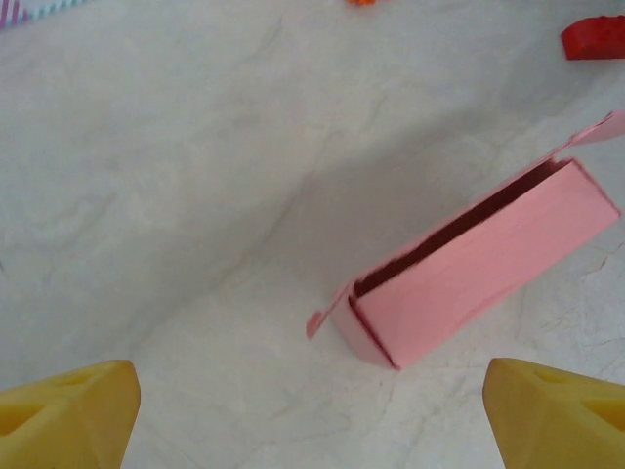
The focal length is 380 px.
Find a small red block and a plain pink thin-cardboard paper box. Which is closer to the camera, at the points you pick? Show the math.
Small red block: at (593, 38), depth ≈ 34.7 cm
Plain pink thin-cardboard paper box: at (402, 308), depth ≈ 18.7 cm
Compare the depths: 18.7 < 34.7
Closer to the camera: plain pink thin-cardboard paper box
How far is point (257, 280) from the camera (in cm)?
30.2
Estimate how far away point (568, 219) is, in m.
0.200
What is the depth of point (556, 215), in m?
0.200
